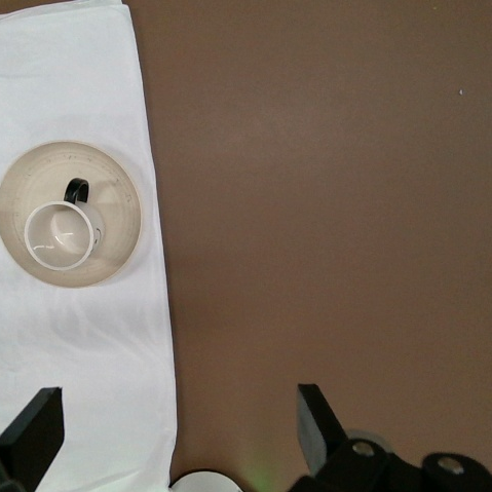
Tell me the width of the cup located at (64,230) in the real world. 4.5 in
i need the depth for the handle 21.9 in
